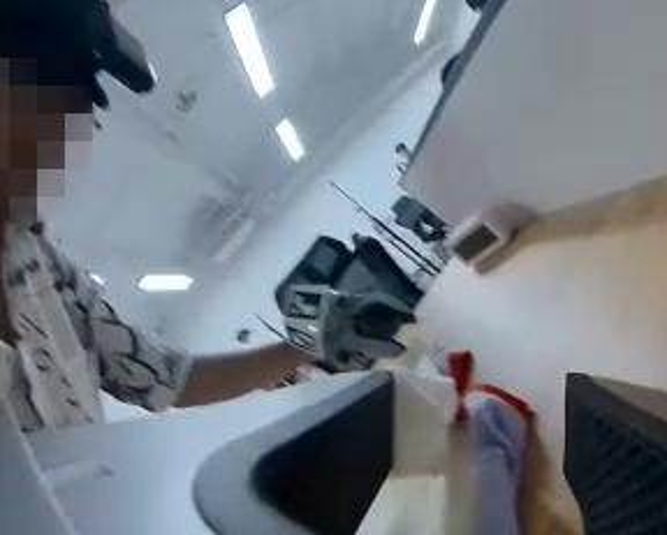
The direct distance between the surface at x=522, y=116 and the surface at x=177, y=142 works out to 440 centimetres.
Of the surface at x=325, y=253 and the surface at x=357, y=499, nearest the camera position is the surface at x=357, y=499.
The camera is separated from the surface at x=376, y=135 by 581 centimetres.
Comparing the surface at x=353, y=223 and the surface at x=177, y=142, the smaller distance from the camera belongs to the surface at x=177, y=142.
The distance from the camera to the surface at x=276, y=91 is 451 centimetres.
